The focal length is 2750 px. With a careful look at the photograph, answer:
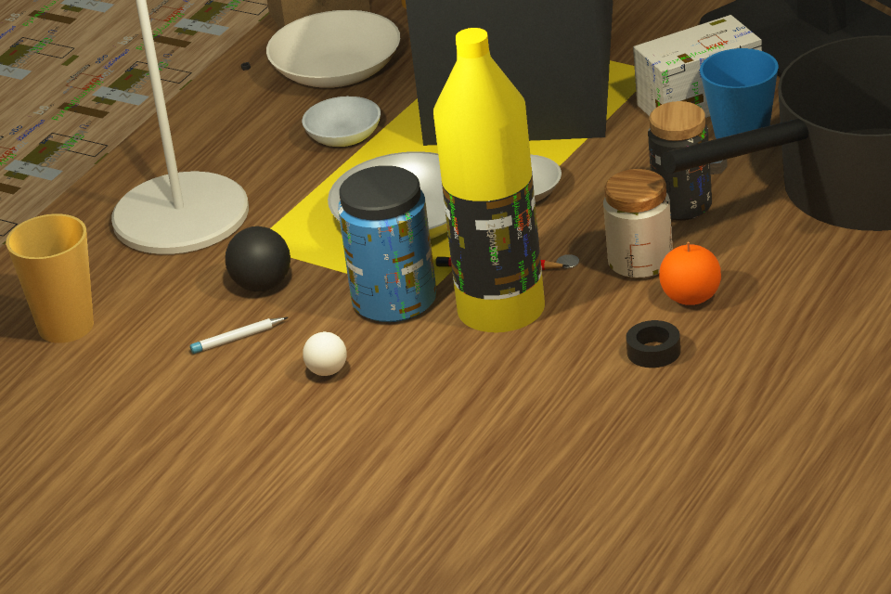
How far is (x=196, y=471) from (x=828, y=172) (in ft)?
2.331

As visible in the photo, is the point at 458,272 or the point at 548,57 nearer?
the point at 458,272

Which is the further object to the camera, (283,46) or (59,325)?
(283,46)

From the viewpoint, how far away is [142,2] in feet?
9.154

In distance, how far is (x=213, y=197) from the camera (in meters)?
2.946

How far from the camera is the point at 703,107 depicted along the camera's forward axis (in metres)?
2.994

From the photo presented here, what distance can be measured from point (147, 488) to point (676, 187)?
25.24 inches

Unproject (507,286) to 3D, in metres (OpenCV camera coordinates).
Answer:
(0.060, -0.010, 2.683)

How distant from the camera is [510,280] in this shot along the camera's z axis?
8.793 feet

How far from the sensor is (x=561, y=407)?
2602 mm

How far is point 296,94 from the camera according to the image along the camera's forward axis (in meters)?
3.136

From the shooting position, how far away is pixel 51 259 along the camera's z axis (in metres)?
2.703

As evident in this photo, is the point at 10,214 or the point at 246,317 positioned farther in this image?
the point at 10,214

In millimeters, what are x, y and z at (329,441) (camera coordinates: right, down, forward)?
(-109, 136, 2596)

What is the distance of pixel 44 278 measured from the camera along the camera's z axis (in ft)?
8.919

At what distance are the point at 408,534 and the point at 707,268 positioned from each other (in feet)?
1.421

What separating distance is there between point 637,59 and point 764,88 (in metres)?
0.165
